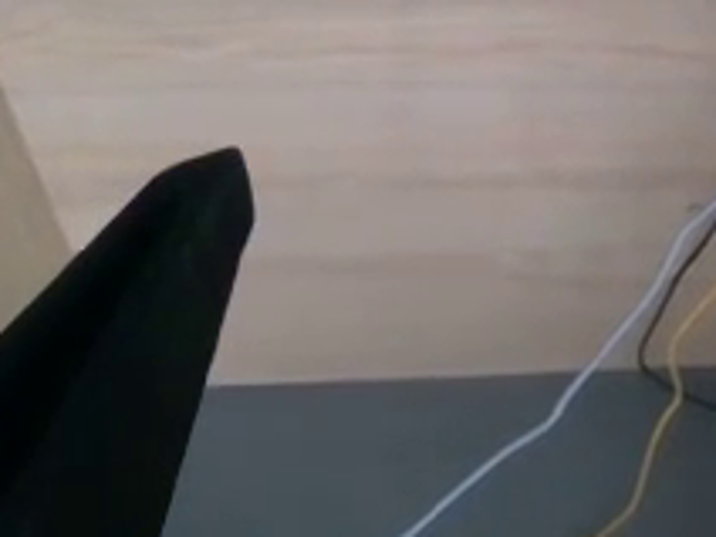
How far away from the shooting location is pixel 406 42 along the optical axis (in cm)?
92.4

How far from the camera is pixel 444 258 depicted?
44.21 inches

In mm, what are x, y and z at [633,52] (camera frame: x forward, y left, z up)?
(917, -230, 179)

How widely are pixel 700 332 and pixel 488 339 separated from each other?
0.230 meters

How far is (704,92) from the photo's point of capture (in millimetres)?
943

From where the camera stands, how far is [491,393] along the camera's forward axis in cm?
125.0

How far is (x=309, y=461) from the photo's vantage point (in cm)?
123.9

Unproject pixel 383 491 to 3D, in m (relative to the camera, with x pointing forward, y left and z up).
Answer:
(1.206, -0.033, -0.234)

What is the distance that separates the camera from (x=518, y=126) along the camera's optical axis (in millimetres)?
985

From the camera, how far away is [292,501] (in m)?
1.215

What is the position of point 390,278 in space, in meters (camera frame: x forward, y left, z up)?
(1.149, -0.038, -0.012)

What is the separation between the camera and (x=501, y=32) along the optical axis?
2.980ft

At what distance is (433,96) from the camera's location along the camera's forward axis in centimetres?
96.7
